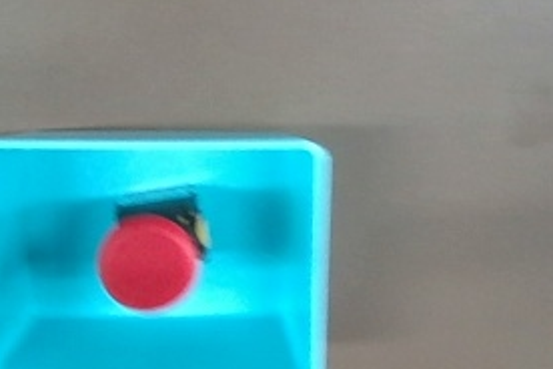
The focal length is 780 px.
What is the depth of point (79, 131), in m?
0.366
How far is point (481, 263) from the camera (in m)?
0.388
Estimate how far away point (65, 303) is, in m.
0.381
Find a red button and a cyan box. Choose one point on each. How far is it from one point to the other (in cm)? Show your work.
Red button: pixel (147, 263), depth ~ 29.4 cm
Cyan box: pixel (49, 339), depth ~ 35.9 cm
Difference in the image plane ~ 7.0 cm
Depth difference = 35.9 - 29.4 = 6.5 cm
Straight-line distance = sqrt(difference in the image plane**2 + depth difference**2) = sqrt(7.0**2 + 6.5**2) = 9.6 cm
